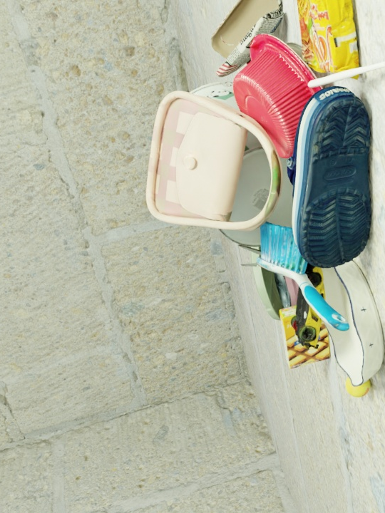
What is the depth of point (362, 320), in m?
0.969
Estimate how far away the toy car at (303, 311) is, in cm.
101.6
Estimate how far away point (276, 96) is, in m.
0.882
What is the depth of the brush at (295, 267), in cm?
93.4
